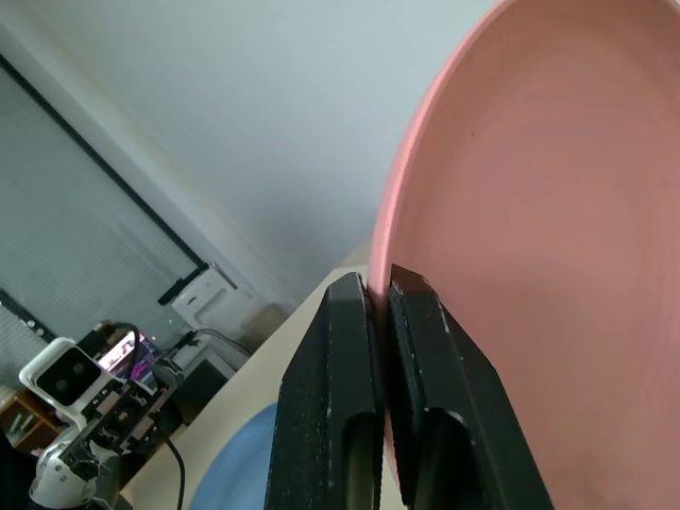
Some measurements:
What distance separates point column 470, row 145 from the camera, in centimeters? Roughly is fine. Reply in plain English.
Point column 470, row 145 lies at roughly 12 centimeters from the camera.

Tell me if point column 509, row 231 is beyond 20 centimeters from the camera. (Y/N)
N

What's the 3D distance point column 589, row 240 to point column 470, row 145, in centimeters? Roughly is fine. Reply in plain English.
The distance from point column 589, row 240 to point column 470, row 145 is 6 centimeters.

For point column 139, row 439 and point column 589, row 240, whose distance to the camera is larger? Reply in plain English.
Out of point column 139, row 439 and point column 589, row 240, the one further from the camera is point column 139, row 439.

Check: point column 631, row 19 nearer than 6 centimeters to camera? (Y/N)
N

